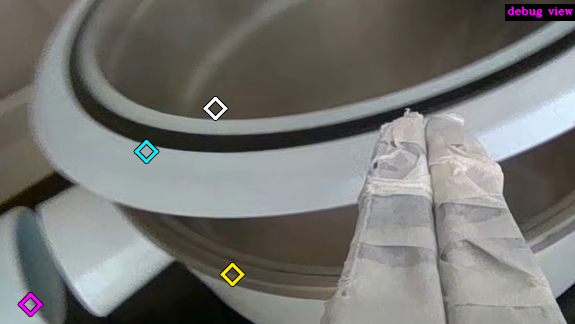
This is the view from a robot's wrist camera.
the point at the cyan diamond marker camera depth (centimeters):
20.8
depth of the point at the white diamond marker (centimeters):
40.5
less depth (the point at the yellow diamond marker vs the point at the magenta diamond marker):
point at the yellow diamond marker
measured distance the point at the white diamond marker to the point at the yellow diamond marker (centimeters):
19.8
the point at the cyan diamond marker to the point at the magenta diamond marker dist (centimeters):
12.2
